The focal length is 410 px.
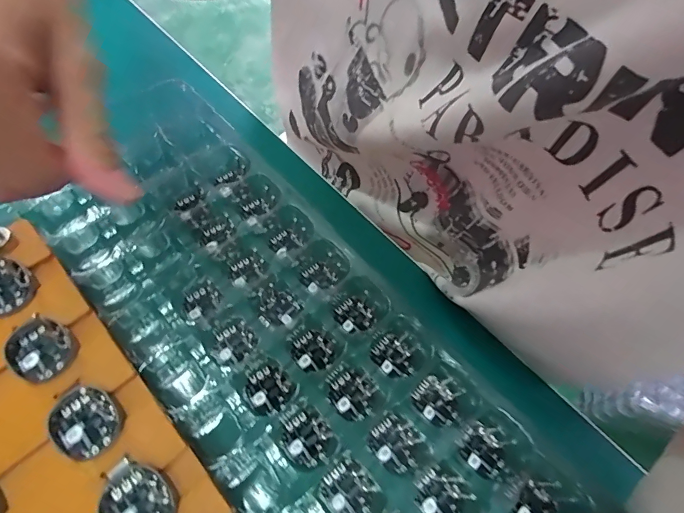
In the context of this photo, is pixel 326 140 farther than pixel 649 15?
Yes

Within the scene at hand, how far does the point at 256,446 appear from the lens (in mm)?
207

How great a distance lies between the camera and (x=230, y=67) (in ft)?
4.272

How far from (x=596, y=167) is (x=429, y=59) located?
3.54 inches

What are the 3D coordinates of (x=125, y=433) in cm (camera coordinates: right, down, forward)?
(-9.2, 7.5, 16.7)

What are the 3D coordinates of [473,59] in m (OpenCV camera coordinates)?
(0.055, -0.083, 0.179)

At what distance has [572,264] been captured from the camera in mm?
176

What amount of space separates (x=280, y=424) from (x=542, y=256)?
153 millimetres

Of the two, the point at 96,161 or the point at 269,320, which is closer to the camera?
the point at 96,161

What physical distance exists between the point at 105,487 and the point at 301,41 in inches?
11.11

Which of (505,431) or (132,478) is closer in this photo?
(132,478)

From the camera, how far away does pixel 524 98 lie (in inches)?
5.67

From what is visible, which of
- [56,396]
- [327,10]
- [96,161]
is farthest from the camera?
[327,10]

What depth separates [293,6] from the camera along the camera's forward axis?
275 millimetres

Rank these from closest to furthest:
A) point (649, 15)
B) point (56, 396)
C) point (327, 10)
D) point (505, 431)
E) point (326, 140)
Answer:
1. point (649, 15)
2. point (56, 396)
3. point (505, 431)
4. point (327, 10)
5. point (326, 140)

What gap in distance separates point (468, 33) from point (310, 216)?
0.397ft

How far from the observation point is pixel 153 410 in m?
0.174

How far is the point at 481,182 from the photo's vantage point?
225 mm

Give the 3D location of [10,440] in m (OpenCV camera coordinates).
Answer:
(-0.137, 0.076, 0.159)

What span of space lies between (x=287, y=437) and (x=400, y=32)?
0.215 metres

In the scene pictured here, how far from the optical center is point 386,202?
28.6cm

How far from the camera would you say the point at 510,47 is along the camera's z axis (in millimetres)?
163

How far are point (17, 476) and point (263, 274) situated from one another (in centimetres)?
14.8
